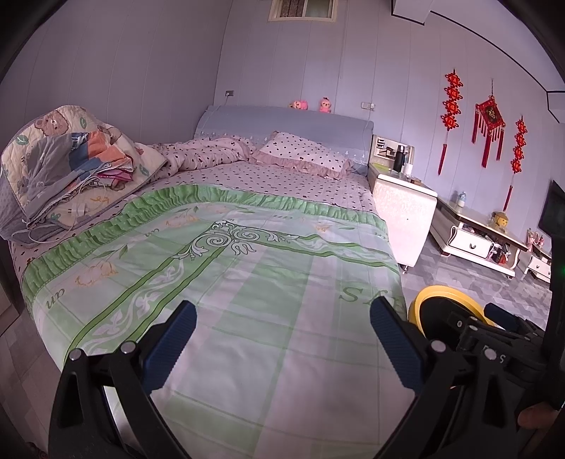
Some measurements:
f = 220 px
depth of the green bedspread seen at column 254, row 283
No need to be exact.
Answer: Maybe 44 cm.
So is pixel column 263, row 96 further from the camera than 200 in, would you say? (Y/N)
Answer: N
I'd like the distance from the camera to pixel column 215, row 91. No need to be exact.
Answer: 233 cm or so.
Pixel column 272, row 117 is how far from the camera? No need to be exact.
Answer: 207 cm, roughly.
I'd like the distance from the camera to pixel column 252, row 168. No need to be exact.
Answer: It's roughly 158 cm from the lens.
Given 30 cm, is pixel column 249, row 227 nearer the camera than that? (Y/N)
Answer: N
